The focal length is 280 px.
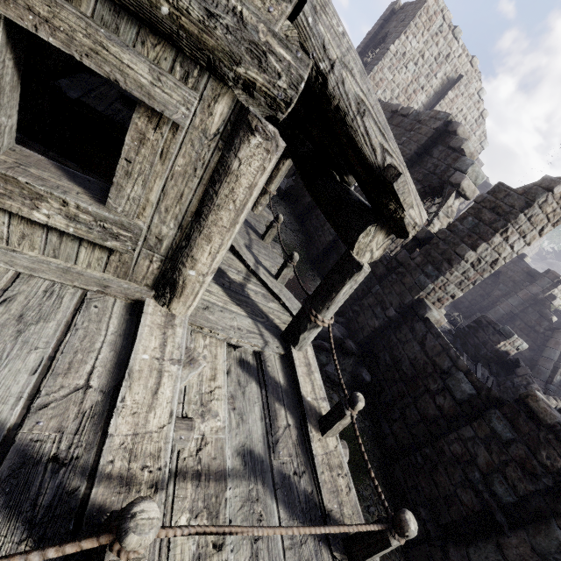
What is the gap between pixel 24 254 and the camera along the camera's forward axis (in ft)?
7.93

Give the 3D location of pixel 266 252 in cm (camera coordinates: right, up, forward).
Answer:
(-33, 63, 636)

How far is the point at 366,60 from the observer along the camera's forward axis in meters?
20.4

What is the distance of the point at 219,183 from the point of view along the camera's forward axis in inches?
92.8

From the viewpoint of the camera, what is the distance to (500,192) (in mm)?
7652

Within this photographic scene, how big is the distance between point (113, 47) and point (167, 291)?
1969mm

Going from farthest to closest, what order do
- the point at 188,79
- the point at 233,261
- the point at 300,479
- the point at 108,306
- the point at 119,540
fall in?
the point at 233,261 → the point at 300,479 → the point at 108,306 → the point at 188,79 → the point at 119,540

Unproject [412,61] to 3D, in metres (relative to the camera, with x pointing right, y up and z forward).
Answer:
(8.36, 13.85, 17.77)

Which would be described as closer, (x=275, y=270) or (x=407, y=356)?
(x=275, y=270)

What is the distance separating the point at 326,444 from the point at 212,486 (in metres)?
1.49

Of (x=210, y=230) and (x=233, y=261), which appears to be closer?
(x=210, y=230)

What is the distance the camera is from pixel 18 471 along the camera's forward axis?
171cm

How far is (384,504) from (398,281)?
24.1 feet

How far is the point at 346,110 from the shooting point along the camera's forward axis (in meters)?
2.29

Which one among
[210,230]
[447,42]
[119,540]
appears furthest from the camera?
[447,42]

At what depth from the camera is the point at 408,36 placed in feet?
54.6

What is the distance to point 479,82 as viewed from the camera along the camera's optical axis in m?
19.0

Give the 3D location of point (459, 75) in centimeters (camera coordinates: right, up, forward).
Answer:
(1184, 1352, 1853)

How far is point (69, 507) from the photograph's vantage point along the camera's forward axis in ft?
5.72

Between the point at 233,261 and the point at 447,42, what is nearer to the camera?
the point at 233,261

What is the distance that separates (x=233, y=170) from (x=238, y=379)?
2.45 meters

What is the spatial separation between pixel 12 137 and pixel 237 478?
343 cm

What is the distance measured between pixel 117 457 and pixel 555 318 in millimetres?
23664
